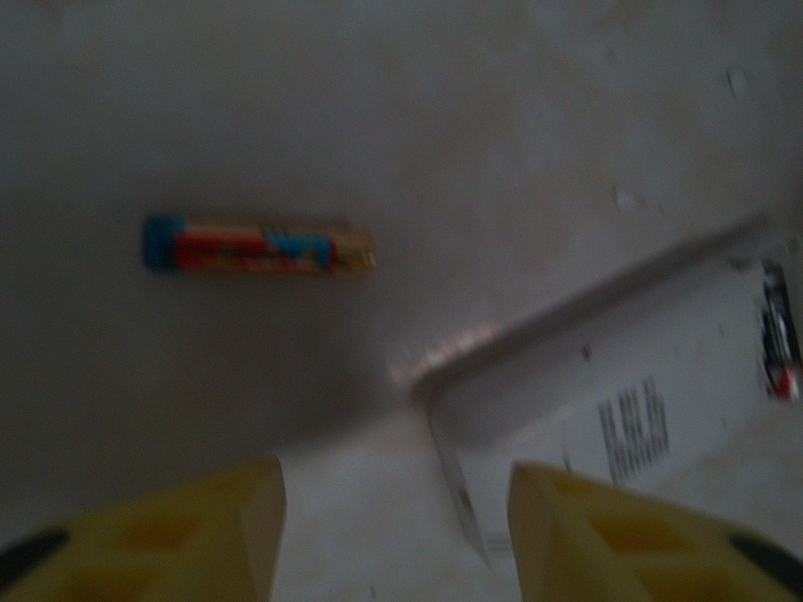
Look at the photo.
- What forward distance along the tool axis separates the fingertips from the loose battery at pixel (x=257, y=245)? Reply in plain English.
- Around 17 millimetres forward.
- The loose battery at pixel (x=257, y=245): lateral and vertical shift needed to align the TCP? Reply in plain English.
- 26 millimetres to the left and 42 millimetres up to line up with the loose battery at pixel (x=257, y=245).
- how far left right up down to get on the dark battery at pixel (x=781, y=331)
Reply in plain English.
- You'd go 112 millimetres to the right and 3 millimetres up.
